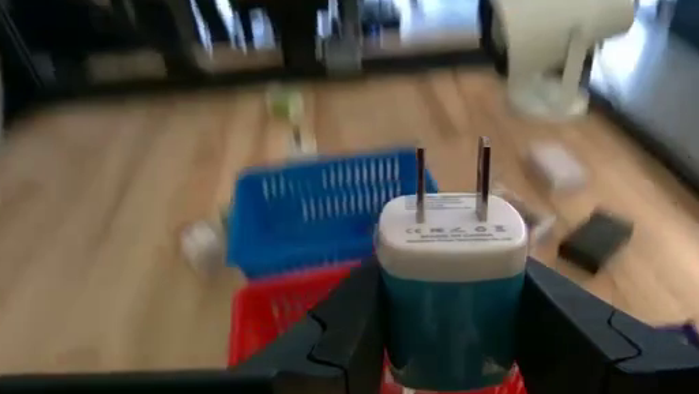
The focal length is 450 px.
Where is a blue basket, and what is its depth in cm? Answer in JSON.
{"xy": [308, 205], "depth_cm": 38.6}
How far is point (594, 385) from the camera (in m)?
0.066
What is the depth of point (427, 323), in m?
0.089
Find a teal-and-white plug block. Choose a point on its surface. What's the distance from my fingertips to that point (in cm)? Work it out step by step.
Where the fingertips would meet: at (456, 279), depth ≈ 10.9 cm
Teal-and-white plug block: at (450, 235), depth ≈ 8.8 cm
Ahead = object depth − fingertip depth = 8.8 − 10.9 = -2.1 cm
Right of the fingertips ≈ -0.3 cm
Down from the fingertips ≈ -1.2 cm
Straight-line distance = √(ahead² + right² + down²) = √((-2.1)² + (-0.3)² + (-1.2)²) = 2.4 cm
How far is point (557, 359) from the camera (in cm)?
7.8
